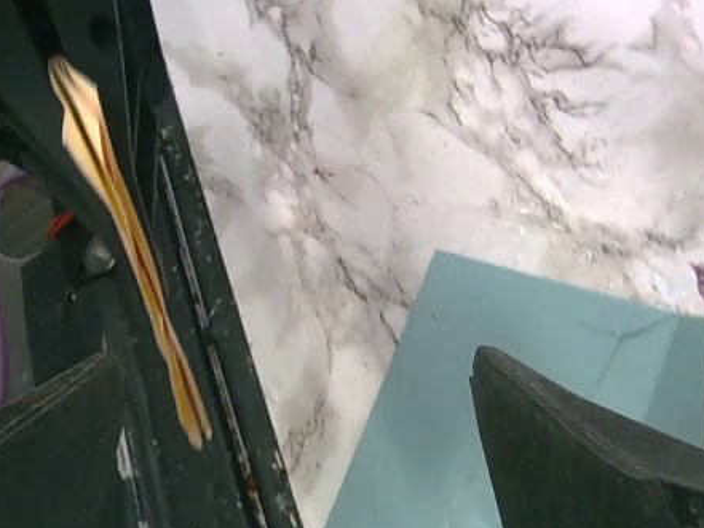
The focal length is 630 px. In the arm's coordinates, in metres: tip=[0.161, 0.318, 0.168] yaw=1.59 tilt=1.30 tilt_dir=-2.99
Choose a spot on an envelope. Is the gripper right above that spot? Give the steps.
Envelope: at (444, 519)
Where the gripper would land: (457, 449)
Error right in the picture ~ -0.009 m
Error up in the picture ~ -0.029 m
Picture right, in the arm's axes = (cos(yaw), sin(yaw)) = (cos(1.59), sin(1.59)) = (-0.019, 1.000)
Picture up, in the arm's axes = (-sin(yaw), cos(yaw)) = (-1.000, -0.019)
Move = error right * picture right + error up * picture up = -0.009 * (-0.019, 1.000) + (-0.029) * (-1.000, -0.019) = (0.029, -0.008) m
Target = tip + move = (0.161, 0.318) + (0.029, -0.008) = (0.190, 0.310) m
Length of the move = sqrt(0.029**2 + (-0.008)**2) = 0.030 m
Lined up (within 0.02 m)? 0.030 >= 0.02, so no
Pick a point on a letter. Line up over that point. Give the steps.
Letter: at (125, 232)
Where the gripper would land: (457, 449)
Error right in the picture ~ -0.055 m
Error up in the picture ~ 0.047 m
Picture right, in the arm's axes = (cos(yaw), sin(yaw)) = (cos(1.59), sin(1.59)) = (-0.019, 1.000)
Picture up, in the arm's axes = (-sin(yaw), cos(yaw)) = (-1.000, -0.019)
Move = error right * picture right + error up * picture up = -0.055 * (-0.019, 1.000) + 0.047 * (-1.000, -0.019) = (-0.046, -0.056) m
Target = tip + move = (0.161, 0.318) + (-0.046, -0.056) = (0.115, 0.262) m
Length of the move = sqrt((-0.046)**2 + (-0.056)**2) = 0.072 m
Lined up to begin with (within 0.02 m)? 0.072 >= 0.02, so no
